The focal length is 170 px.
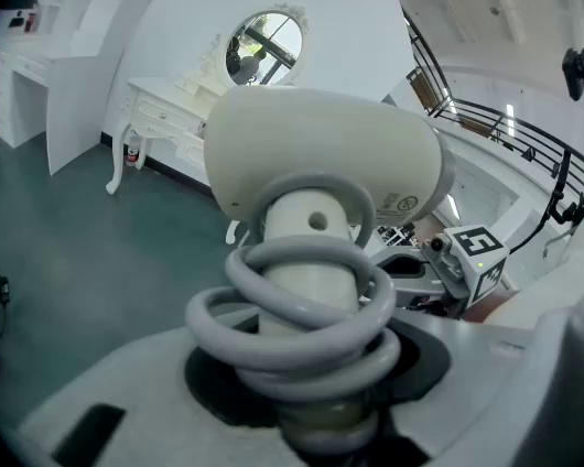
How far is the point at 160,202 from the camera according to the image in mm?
1158

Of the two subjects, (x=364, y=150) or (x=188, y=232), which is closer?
(x=364, y=150)

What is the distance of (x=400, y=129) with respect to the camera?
84 mm

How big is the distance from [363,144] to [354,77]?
147.4cm

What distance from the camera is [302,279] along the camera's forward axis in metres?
0.075

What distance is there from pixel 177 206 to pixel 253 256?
150.6cm

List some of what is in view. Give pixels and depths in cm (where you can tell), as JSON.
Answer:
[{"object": "grey cord", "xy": [283, 325]}, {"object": "cream hair dryer", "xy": [323, 165], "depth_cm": 9.0}]

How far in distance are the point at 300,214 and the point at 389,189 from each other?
62 mm

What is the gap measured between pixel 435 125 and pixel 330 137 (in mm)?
3711

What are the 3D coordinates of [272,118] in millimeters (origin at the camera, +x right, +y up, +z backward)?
(-12, 66, -84)

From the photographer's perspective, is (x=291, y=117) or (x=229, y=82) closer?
(x=291, y=117)

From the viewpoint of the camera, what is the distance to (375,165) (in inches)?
3.51

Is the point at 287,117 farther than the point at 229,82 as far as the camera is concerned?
No

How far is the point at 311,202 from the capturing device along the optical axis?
3.46 inches

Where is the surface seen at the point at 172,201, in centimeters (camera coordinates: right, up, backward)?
(-100.4, 26.1, -124.0)

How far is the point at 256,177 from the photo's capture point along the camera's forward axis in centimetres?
9.6

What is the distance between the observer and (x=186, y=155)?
0.640 meters

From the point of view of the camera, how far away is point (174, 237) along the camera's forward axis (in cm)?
105.7
